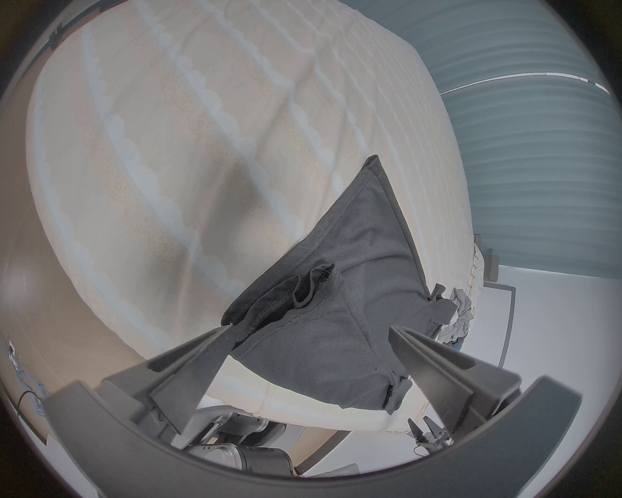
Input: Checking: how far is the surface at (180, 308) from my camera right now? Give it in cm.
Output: ~10.5cm.
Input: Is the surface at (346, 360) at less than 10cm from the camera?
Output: No.
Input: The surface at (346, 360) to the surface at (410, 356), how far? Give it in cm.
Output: ~17.4cm.
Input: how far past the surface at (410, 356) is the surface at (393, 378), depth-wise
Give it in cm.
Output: ~23.4cm.
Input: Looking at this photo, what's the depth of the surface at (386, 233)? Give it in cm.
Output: ~22.9cm.
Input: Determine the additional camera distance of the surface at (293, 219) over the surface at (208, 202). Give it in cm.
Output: ~4.3cm.
